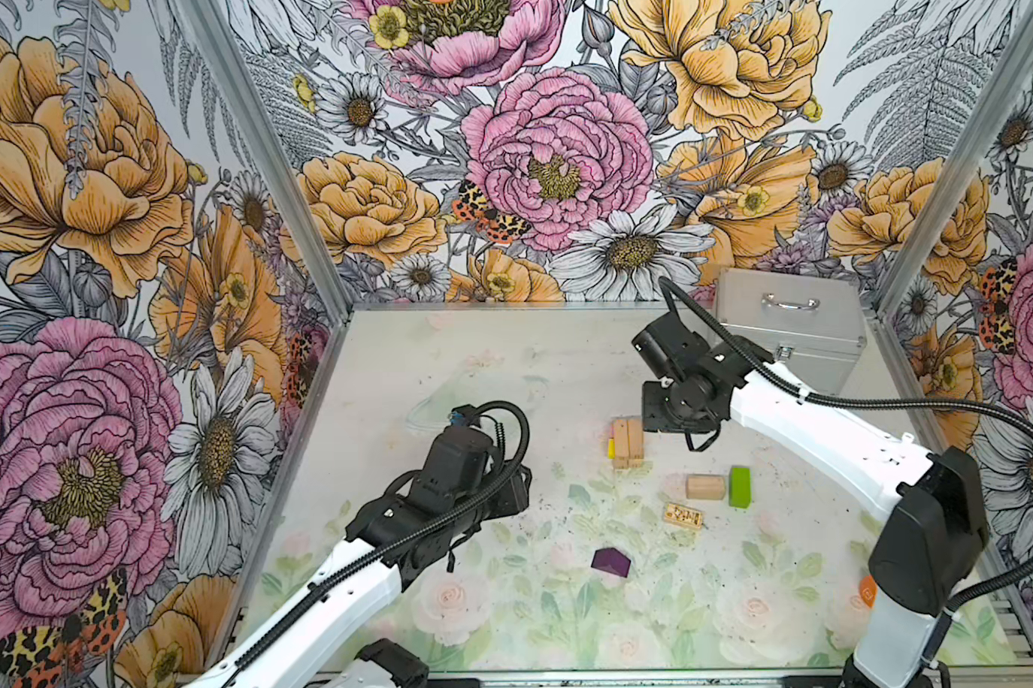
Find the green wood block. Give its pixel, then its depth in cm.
(740, 480), 94.5 cm
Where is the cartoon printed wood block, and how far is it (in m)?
(684, 517), 0.917 m
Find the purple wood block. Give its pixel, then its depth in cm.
(615, 562), 87.7 cm
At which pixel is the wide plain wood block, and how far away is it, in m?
(699, 487), 0.935 m
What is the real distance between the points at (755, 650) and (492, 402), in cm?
51.5
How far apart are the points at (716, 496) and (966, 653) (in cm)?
39.8
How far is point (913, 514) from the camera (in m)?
0.450
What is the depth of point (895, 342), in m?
1.245
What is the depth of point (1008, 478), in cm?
91.8
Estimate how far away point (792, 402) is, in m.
0.554
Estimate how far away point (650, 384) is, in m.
0.776
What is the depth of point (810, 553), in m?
0.894
